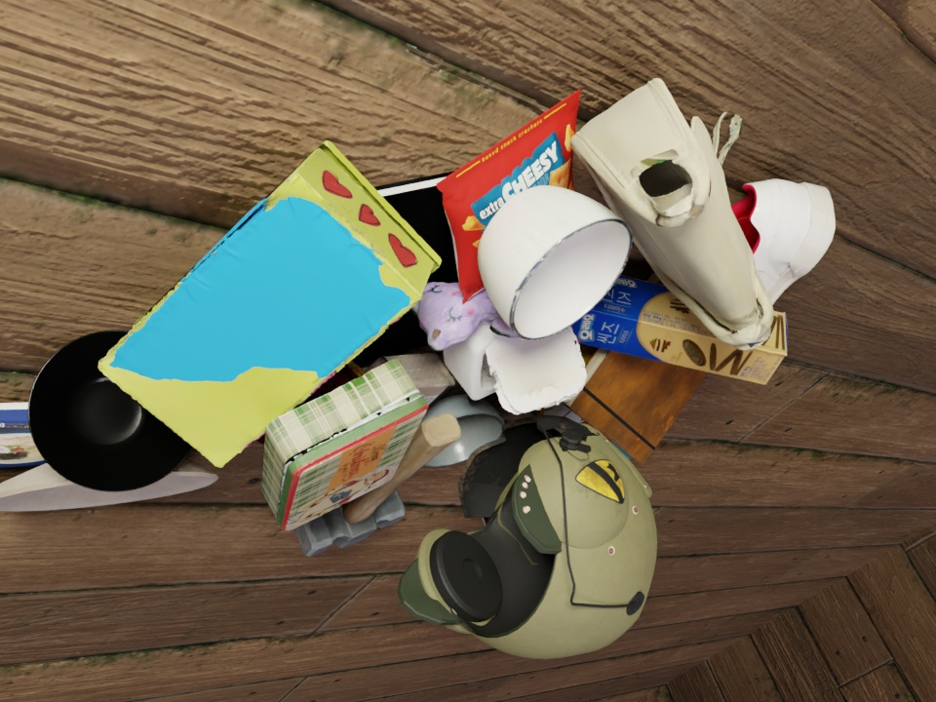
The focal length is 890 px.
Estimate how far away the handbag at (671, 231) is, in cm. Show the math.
Opposite edges: (611, 105), (771, 334)
True size parallel to the image plane ≈ 21.1 cm
Size in the image = √((771 − 611)² + (334 − 105)²) = 279 px
Depth = focal length × true size / size in the image = 890 × 21.1 / 279 = 67.3 cm
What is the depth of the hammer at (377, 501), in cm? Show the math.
Opposite edges: (308, 556), (460, 427)
True size parallel to the image plane ≈ 20.5 cm
Size in the image = √((460 − 308)² + (556 − 427)²) = 199 px
Depth = focal length × true size / size in the image = 890 × 20.5 / 199 = 91.7 cm
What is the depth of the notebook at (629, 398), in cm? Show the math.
Opposite edges: (580, 349), (704, 379)
True size parallel to the image plane ≈ 14.2 cm
Size in the image = √((704 − 580)² + (379 − 349)²) = 128 px
Depth = focal length × true size / size in the image = 890 × 14.2 / 128 = 98.7 cm
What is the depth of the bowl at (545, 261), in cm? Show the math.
Opposite edges: (500, 316), (608, 208)
True size parallel to the image plane ≈ 11.3 cm
Size in the image = √((608 − 500)² + (316 − 208)²) = 153 px
Depth = focal length × true size / size in the image = 890 × 11.3 / 153 = 65.7 cm
